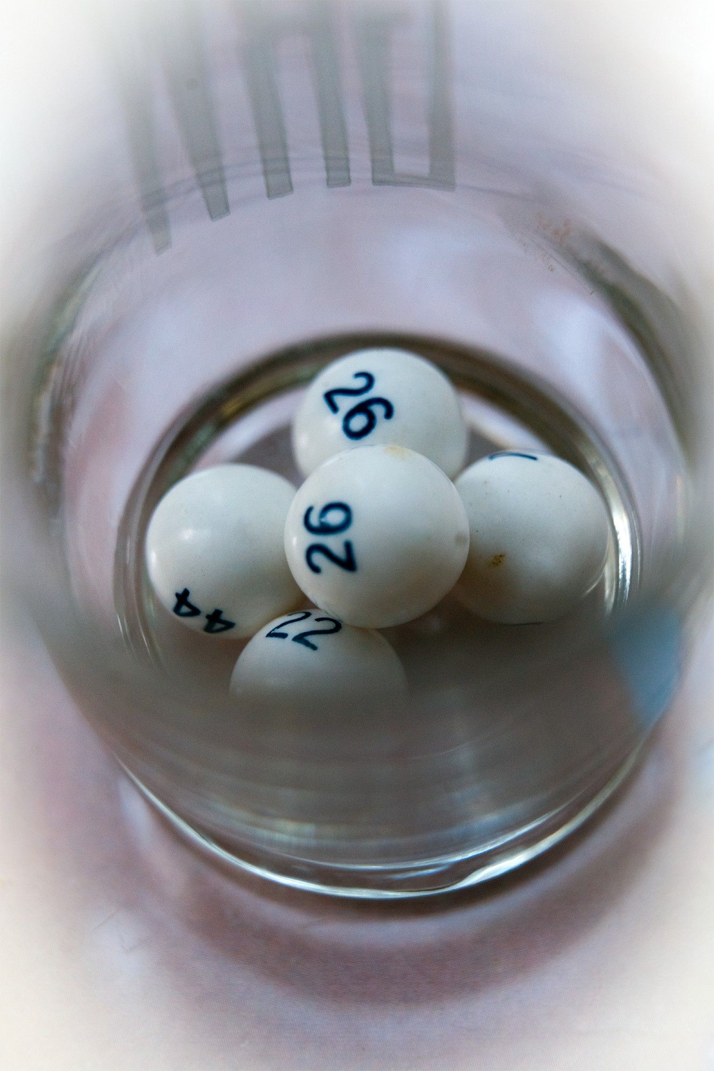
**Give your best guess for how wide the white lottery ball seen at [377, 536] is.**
0.9 inches.

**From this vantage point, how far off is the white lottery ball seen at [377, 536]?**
6.3 inches.

